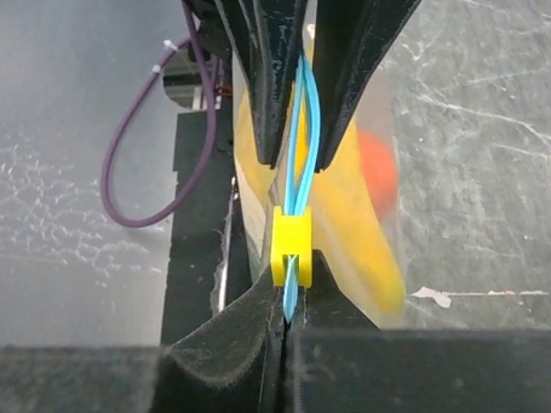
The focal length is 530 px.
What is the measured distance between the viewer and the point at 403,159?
0.49 meters

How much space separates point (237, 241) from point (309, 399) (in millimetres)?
464

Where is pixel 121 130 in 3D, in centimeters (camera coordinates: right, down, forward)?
(-15.8, -7.9, 55.8)

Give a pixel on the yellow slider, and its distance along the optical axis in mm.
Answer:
(292, 241), 128 mm

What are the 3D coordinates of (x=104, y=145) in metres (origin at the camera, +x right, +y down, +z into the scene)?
(-0.175, -0.063, 0.558)

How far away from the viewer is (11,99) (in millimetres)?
602

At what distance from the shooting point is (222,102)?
21.37 inches

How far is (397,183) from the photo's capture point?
0.49 meters

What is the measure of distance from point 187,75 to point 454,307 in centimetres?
35.6

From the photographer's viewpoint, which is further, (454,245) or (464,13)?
(464,13)

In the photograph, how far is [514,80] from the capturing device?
0.50m

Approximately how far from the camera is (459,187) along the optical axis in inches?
18.68

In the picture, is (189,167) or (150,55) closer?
(189,167)

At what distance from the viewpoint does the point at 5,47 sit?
630 mm

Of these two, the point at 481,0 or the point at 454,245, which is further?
the point at 481,0

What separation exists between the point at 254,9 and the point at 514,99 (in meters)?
0.43

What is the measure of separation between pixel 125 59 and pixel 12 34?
0.503 feet

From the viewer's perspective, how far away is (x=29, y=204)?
551 mm
